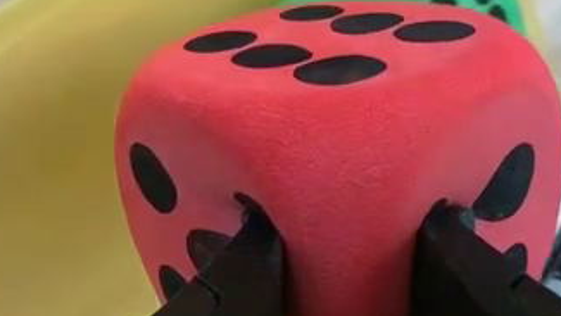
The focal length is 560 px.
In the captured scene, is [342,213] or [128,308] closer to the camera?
[342,213]

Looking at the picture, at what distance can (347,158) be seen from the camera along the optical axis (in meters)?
0.086

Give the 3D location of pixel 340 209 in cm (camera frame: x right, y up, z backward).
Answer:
(0.9, -0.8, -8.6)

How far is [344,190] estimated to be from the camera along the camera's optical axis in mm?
86

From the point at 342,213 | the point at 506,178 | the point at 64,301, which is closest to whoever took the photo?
the point at 342,213

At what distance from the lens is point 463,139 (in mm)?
95

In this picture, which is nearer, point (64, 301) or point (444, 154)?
point (444, 154)

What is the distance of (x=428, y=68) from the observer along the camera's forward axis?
0.098 meters

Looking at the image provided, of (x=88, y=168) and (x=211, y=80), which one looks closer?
(x=211, y=80)

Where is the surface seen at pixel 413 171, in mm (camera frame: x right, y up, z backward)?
(21, -2, -89)

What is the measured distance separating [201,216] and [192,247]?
11mm

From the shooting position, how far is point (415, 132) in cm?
8.9

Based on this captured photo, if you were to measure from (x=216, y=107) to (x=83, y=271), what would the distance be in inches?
4.98

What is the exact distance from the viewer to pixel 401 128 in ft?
0.290

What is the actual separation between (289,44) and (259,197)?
0.040 m

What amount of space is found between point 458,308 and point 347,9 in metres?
0.086

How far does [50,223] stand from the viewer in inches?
7.47

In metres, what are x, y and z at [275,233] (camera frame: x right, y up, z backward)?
(-0.001, -0.012, -0.092)

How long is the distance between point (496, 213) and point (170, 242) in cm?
6.8

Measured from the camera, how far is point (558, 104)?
116 mm

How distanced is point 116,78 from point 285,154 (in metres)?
0.132

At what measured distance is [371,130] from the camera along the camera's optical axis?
87mm

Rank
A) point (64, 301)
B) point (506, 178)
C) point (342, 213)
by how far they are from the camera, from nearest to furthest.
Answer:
1. point (342, 213)
2. point (506, 178)
3. point (64, 301)
